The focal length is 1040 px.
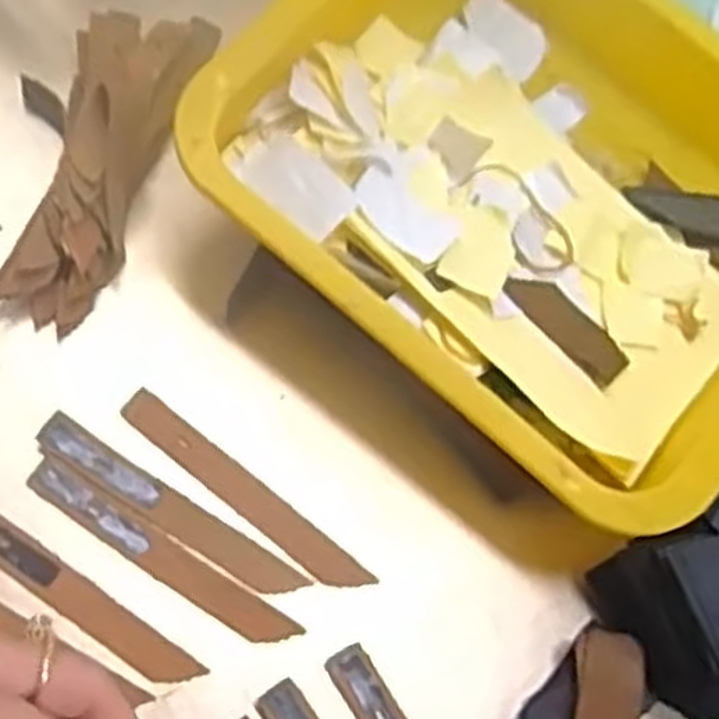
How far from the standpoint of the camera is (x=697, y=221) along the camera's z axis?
485 mm

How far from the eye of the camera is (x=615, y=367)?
0.45 m

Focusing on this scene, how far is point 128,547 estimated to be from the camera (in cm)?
40.5

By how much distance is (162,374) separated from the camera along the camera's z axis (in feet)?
1.45

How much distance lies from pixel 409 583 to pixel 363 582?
0.063 ft

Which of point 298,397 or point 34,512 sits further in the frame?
point 298,397

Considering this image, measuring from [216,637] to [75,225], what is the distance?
0.18m

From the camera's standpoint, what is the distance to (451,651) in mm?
417

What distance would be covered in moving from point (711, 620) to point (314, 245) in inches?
7.92

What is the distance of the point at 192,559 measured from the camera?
1.347 ft

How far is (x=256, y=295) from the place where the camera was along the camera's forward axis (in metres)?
0.46

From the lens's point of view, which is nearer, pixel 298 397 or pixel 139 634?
pixel 139 634

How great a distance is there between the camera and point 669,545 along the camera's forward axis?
1.340 ft

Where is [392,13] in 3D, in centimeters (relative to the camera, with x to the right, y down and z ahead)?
(1.2, -15.0, 49.2)

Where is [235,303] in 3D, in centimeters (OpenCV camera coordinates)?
(-5.5, -2.4, 45.8)

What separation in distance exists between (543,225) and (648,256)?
0.05 m

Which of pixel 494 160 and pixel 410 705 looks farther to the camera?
pixel 494 160

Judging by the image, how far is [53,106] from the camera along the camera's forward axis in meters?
0.48

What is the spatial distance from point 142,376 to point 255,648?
12.6 centimetres

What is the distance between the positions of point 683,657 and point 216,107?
0.910ft

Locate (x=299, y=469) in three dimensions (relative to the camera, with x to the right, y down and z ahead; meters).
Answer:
(-0.026, 0.047, 0.439)
